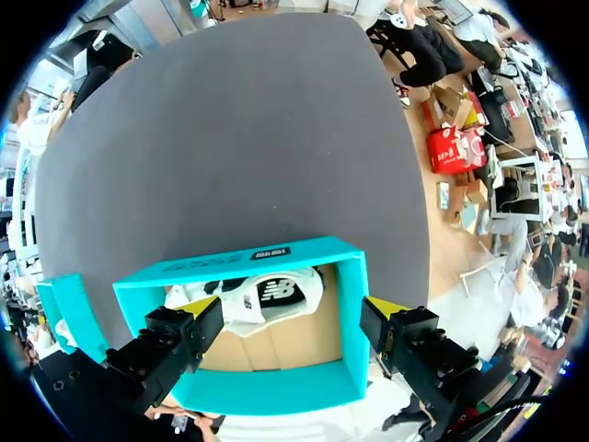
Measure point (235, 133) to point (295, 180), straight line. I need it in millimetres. Roughly 149 millimetres in a straight line.
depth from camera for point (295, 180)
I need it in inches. Estimated at 13.4 inches.
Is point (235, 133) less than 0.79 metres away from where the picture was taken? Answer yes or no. Yes.
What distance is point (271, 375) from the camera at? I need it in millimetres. I'd say 342 millimetres.
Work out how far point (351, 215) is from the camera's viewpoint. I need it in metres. Point (351, 215) sits about 0.351 metres away.
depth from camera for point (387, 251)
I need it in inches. The camera is 14.2 inches from point (387, 251).
